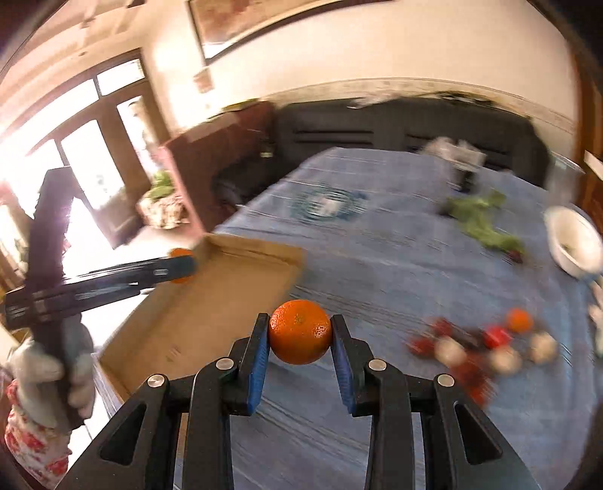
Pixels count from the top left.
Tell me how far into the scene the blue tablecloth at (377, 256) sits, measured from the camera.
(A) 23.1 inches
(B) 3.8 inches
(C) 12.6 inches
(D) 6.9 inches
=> (C)
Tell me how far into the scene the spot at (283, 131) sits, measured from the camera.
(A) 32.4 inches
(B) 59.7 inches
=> (B)
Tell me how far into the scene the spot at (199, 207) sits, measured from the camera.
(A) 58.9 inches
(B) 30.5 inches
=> (A)
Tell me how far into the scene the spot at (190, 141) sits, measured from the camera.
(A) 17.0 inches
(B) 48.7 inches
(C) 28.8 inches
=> (B)
